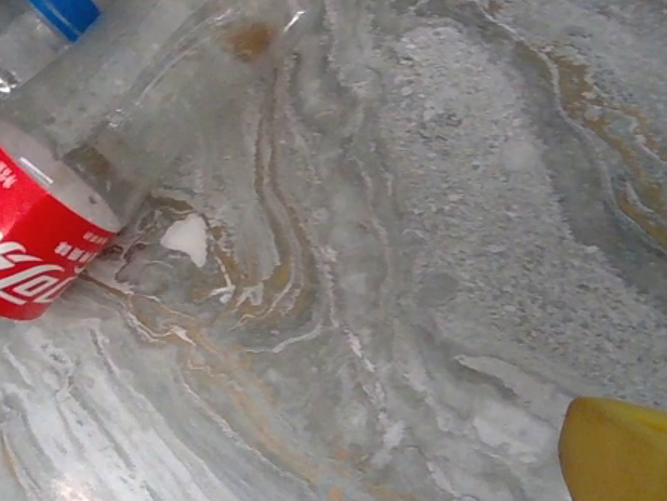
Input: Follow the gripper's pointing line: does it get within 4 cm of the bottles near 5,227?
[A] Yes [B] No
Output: [B] No
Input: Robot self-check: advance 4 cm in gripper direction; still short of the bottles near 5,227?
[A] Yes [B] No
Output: [A] Yes
